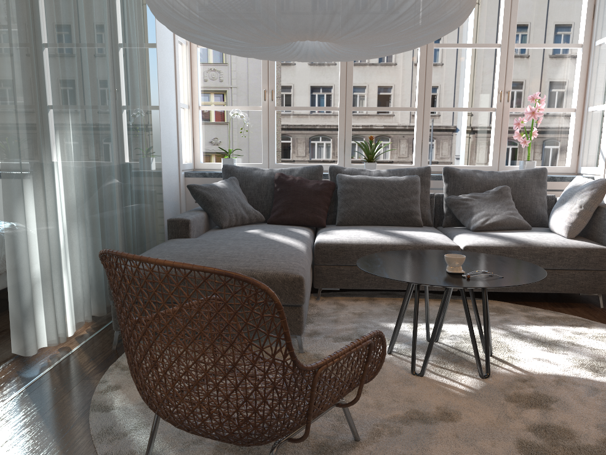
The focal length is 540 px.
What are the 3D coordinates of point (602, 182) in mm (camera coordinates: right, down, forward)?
(1977, -295, 3608)

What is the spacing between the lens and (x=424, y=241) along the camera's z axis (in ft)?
11.7

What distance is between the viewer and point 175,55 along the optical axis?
4.45m

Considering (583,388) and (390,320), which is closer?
(583,388)

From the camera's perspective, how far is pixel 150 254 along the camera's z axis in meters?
2.94

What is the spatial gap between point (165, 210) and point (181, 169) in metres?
0.54

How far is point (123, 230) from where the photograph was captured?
11.0 ft

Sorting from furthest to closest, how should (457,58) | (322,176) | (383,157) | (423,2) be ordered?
(383,157) → (457,58) → (322,176) → (423,2)

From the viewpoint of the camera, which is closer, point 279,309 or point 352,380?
point 279,309

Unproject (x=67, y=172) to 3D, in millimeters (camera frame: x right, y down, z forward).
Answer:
(-1133, -264, 2649)

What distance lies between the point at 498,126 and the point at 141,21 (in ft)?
10.0

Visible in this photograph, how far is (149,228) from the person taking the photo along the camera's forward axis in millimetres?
3826

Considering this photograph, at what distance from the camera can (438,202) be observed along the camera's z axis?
4423 millimetres

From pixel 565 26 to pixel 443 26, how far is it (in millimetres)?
53709

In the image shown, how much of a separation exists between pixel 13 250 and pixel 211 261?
2.96ft

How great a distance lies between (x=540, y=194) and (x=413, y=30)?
246cm

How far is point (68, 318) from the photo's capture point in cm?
264

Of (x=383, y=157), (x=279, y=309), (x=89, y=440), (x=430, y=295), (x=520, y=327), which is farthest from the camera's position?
(x=383, y=157)

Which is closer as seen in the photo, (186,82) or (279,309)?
(279,309)

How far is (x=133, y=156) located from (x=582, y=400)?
2857mm

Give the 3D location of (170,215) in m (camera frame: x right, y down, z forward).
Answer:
(-1.05, -0.10, 4.34)

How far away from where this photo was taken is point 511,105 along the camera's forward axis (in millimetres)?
50839

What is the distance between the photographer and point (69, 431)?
6.21ft
